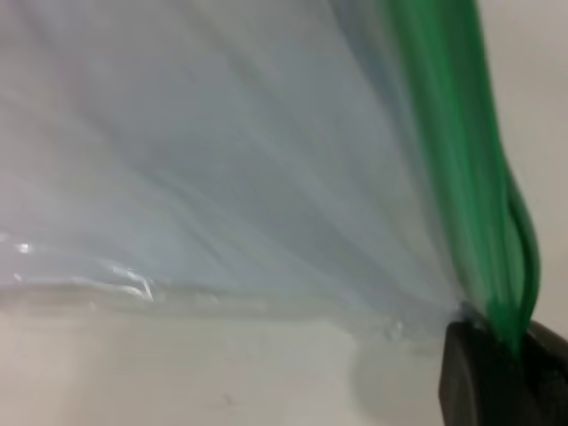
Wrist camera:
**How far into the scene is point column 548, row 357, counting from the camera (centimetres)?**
10.9 cm

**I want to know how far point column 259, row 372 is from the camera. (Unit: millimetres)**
187 mm

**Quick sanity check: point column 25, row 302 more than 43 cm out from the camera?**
nope

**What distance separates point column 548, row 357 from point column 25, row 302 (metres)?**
0.176 m

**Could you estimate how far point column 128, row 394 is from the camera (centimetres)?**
18.9 cm

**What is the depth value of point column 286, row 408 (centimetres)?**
18.2 cm

